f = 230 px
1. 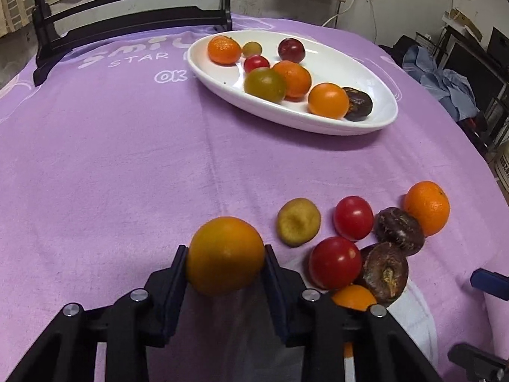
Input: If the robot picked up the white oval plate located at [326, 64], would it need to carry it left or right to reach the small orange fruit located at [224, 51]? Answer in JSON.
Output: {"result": "left"}
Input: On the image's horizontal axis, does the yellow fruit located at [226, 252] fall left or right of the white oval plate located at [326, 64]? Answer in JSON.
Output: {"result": "left"}
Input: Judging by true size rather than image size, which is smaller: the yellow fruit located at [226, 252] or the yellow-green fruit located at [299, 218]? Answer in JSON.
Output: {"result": "yellow-green fruit"}
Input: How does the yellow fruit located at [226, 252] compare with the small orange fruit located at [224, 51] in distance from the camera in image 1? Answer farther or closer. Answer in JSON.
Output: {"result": "closer"}
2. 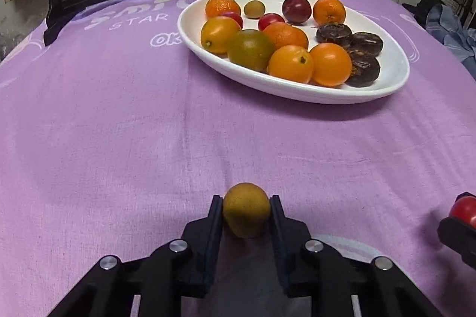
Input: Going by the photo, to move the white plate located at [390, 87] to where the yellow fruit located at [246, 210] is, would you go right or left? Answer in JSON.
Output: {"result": "left"}
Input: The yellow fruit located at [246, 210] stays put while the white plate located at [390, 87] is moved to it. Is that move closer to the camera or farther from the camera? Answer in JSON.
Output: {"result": "closer"}
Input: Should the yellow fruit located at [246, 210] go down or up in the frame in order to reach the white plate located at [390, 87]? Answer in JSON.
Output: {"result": "up"}
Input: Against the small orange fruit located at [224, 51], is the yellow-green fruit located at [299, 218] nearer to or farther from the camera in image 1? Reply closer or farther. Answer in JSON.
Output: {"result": "closer"}
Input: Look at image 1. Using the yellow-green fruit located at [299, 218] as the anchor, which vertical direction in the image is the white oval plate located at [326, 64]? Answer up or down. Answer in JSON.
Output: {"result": "up"}
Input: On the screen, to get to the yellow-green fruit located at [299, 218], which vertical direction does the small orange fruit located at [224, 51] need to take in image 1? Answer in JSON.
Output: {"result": "down"}
